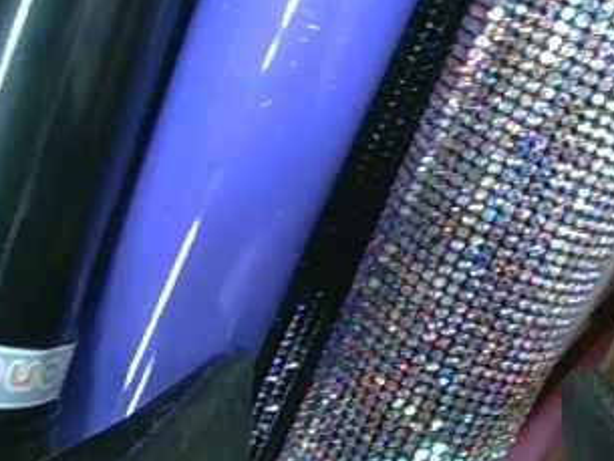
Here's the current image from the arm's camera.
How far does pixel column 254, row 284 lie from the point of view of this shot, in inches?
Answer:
Roughly 5.5 inches from the viewpoint.
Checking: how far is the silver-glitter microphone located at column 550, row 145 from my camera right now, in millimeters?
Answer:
The depth is 122 millimeters.
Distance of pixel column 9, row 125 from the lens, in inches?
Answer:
4.9 inches.
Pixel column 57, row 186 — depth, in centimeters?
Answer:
It's 12.9 centimeters away.
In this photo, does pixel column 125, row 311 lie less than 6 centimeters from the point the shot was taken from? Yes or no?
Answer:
no
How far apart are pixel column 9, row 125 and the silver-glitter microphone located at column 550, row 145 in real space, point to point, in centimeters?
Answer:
The distance is about 7.4 centimeters.
